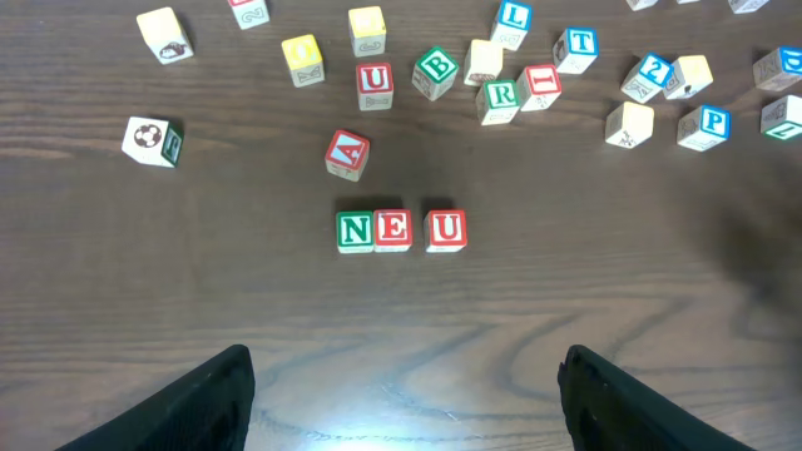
Would you mind estimating how wide the yellow-faced cube at (x=302, y=51) is, in meters? Answer in JSON.
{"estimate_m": 0.030}
Would the green-lettered cube at (x=355, y=221) go between two walls 0.04 metres apart? Answer in JSON.
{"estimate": true}
Give me the range from the camera to the green-lettered cube at (x=355, y=221). In meters, please. Answer in JSON.
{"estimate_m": 0.329}
